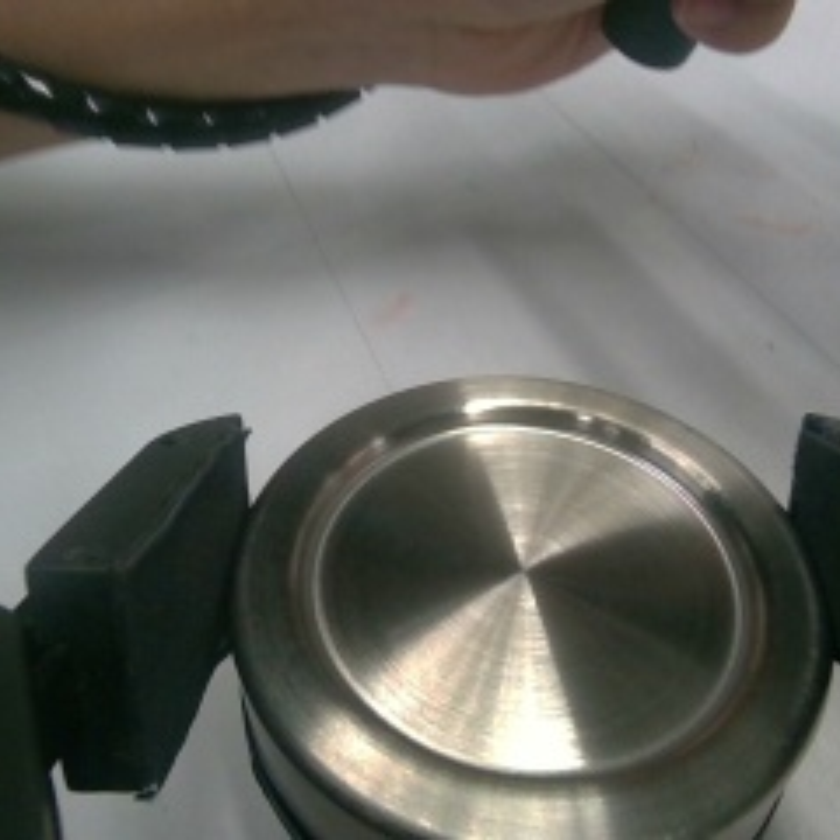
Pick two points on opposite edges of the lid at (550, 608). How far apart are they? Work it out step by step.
Physical size: about 6.2 cm
Edge pixels: (236, 608), (817, 608)
Size in the image = 817 - 236 = 581 px
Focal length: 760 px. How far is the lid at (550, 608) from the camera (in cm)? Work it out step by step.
Distance from the camera = focal length * physical size / size in the image = 760 * 6.2 / 581 = 8.1 cm
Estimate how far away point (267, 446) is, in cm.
17.1
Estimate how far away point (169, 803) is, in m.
0.125
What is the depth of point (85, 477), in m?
0.171
